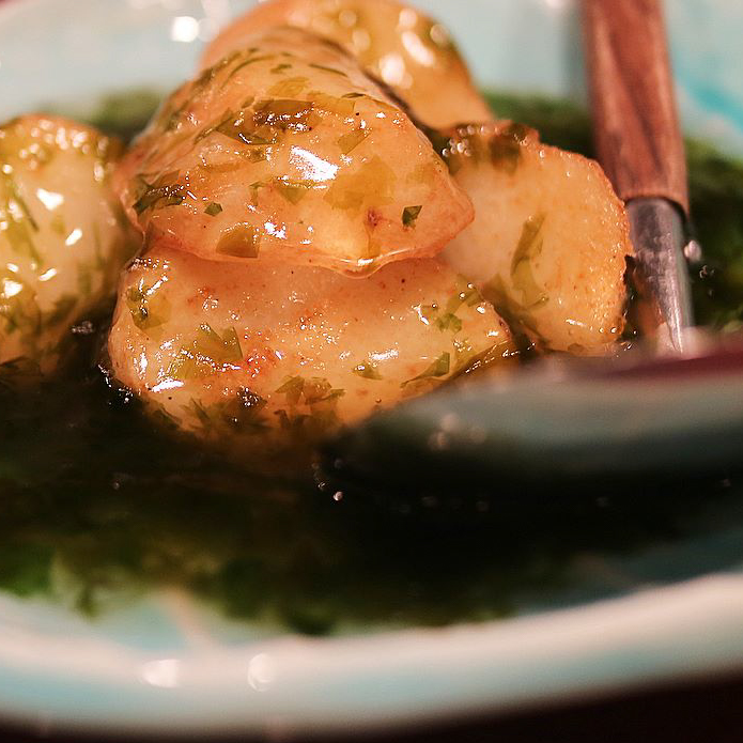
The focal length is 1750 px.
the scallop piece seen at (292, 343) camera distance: 21.1 centimeters
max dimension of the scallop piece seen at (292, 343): 4.8 centimeters
